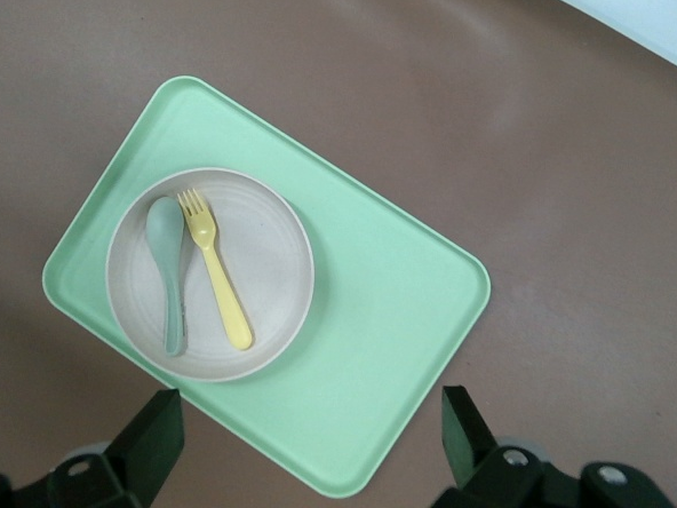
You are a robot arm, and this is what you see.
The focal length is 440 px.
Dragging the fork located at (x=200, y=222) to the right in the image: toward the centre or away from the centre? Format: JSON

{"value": "toward the centre"}

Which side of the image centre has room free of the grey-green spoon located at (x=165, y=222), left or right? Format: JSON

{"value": "right"}

